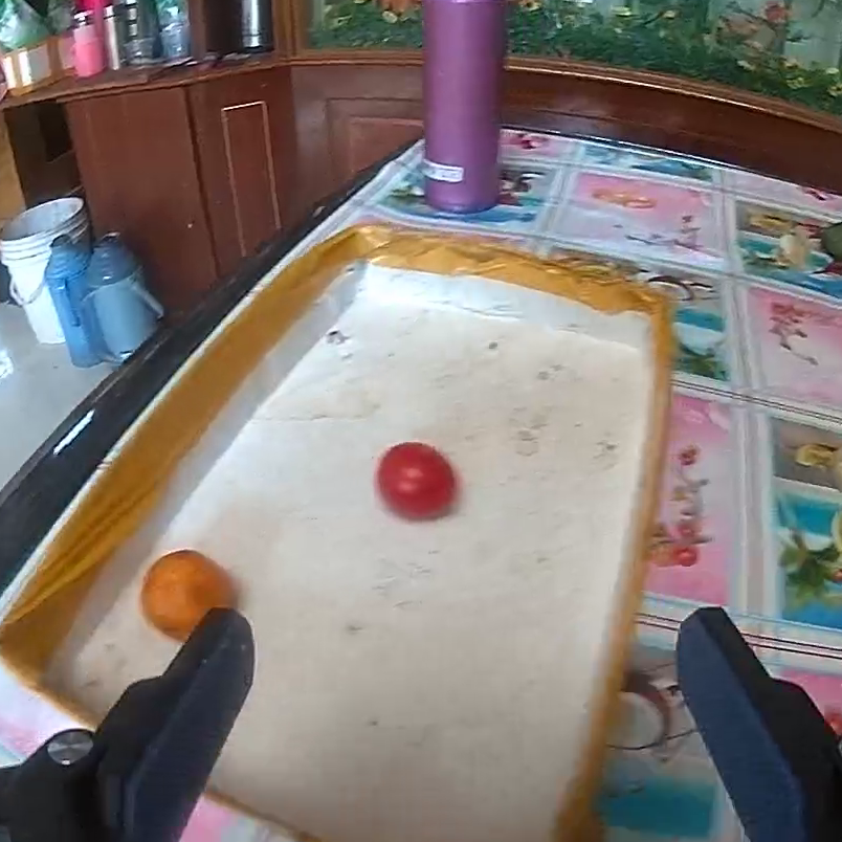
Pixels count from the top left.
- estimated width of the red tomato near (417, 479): 0.031 metres
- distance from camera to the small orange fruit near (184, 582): 0.200 metres
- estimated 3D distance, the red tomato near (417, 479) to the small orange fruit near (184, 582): 0.095 metres
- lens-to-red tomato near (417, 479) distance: 0.246 metres
